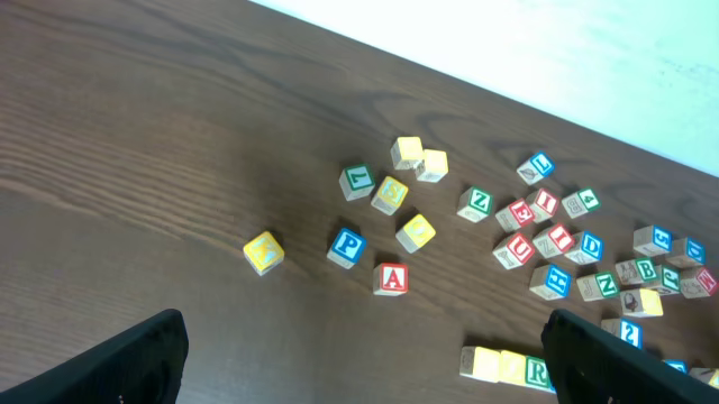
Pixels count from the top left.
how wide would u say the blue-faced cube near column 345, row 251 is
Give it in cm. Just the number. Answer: 3.1
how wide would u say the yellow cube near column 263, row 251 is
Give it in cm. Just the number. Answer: 3.1
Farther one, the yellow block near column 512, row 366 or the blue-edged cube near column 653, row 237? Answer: blue-edged cube
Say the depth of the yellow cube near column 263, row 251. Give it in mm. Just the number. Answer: 363
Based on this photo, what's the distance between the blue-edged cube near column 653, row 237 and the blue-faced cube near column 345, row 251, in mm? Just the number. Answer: 434
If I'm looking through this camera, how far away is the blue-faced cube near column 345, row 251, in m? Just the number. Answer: 0.383
